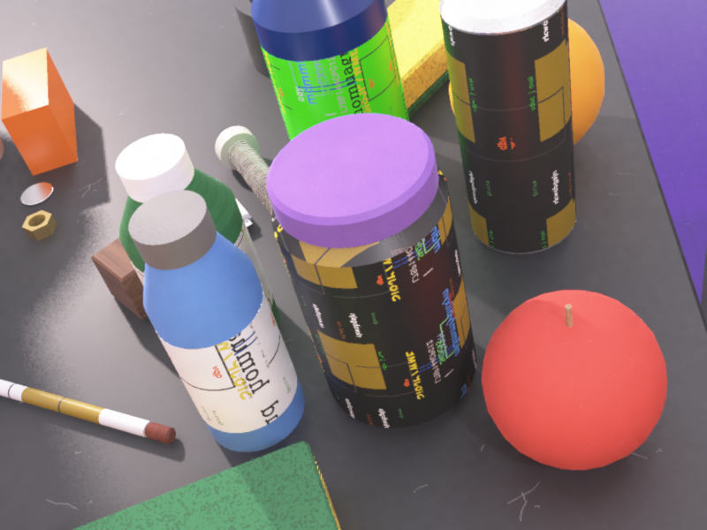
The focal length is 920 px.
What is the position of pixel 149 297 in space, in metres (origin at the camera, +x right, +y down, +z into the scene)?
(-0.079, 0.012, 0.354)

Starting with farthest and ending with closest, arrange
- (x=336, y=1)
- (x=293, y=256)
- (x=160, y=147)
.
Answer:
(x=336, y=1), (x=160, y=147), (x=293, y=256)

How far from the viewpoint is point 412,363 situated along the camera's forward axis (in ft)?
1.201

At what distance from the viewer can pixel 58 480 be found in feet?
1.373

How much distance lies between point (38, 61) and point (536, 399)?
433mm

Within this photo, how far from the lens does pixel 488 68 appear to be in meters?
0.382

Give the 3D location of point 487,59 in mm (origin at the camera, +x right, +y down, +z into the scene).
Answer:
(55, -85, 379)

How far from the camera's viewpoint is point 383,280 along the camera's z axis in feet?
1.089

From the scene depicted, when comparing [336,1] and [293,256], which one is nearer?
[293,256]

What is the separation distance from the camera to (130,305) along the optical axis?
48.0 centimetres

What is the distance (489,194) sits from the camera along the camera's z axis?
0.434m

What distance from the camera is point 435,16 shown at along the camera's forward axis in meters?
0.582

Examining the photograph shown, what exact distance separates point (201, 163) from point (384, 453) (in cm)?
25.1

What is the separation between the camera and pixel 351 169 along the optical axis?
1.092 ft

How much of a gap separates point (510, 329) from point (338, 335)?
0.066 metres

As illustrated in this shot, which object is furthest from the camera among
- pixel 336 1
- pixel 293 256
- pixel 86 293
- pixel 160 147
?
pixel 86 293

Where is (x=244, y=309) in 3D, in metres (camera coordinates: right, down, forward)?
(-0.042, 0.017, 0.357)

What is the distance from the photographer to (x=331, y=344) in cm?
36.6

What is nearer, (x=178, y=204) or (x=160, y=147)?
(x=178, y=204)

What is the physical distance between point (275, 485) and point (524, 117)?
0.186 meters

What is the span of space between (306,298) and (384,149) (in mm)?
65

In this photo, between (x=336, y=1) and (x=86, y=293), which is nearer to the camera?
(x=336, y=1)

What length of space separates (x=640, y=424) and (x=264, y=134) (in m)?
0.323
